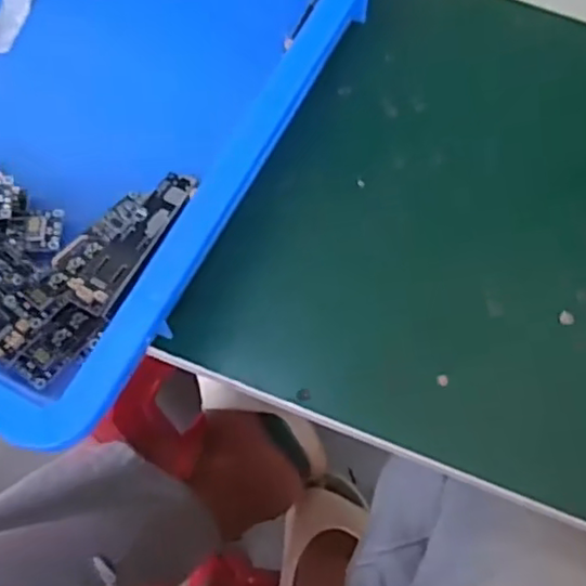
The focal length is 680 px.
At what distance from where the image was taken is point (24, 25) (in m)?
0.418

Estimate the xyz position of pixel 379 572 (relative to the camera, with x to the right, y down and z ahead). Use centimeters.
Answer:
(8.1, 25.4, 64.4)

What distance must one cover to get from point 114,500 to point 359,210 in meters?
0.464

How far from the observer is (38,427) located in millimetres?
276

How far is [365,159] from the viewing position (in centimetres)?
39.3

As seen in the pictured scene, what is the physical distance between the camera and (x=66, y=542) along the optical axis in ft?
2.218

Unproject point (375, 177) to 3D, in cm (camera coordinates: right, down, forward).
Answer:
(4.8, -6.9, 38.9)

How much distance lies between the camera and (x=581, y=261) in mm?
370

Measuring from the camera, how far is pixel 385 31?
0.418 metres

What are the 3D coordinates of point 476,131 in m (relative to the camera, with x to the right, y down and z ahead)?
(0.108, -0.096, 0.391)

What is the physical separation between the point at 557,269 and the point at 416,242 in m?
0.077

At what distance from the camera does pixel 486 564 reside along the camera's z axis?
0.455 m

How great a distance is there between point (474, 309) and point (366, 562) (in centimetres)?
38.3

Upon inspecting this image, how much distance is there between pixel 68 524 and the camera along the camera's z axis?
68.3 cm

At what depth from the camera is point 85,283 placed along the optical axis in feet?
1.148
